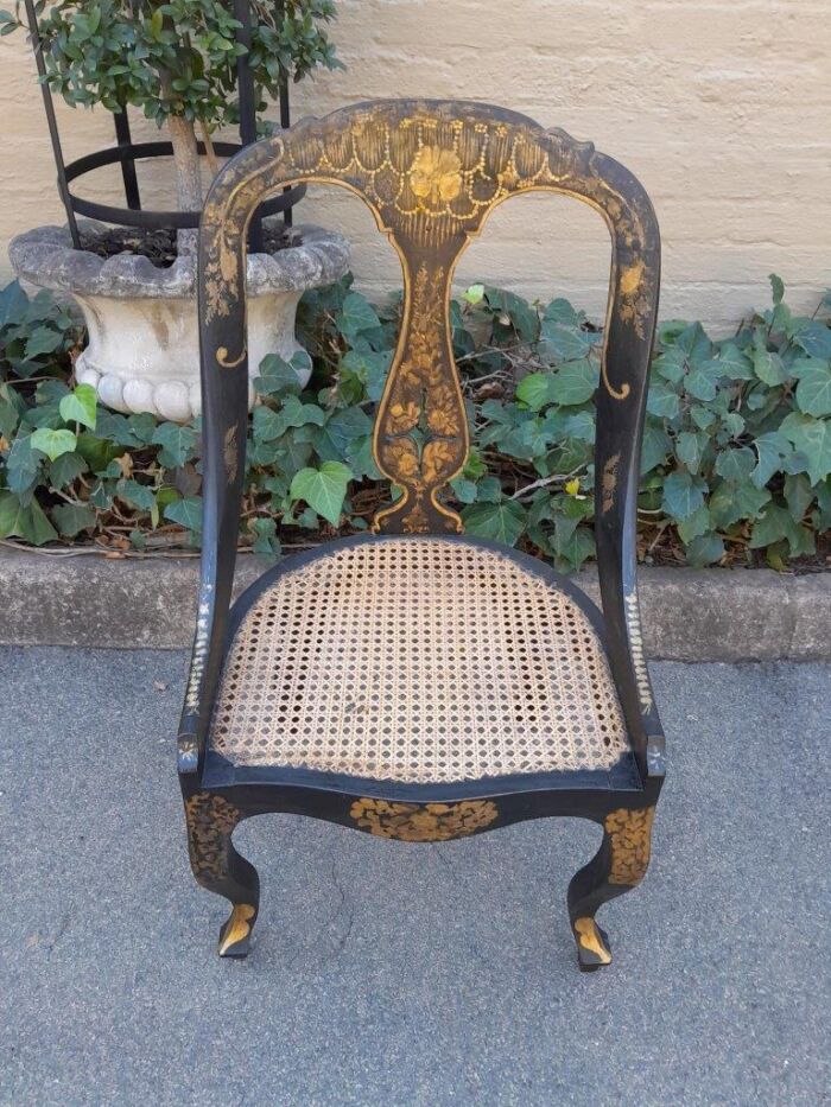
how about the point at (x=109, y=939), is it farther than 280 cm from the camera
No.
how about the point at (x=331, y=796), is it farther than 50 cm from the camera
Yes.
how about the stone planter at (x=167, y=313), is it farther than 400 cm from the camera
No.
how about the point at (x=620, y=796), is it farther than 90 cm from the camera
Yes.
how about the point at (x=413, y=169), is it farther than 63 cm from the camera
Yes.
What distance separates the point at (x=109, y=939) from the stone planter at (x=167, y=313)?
0.76 m.
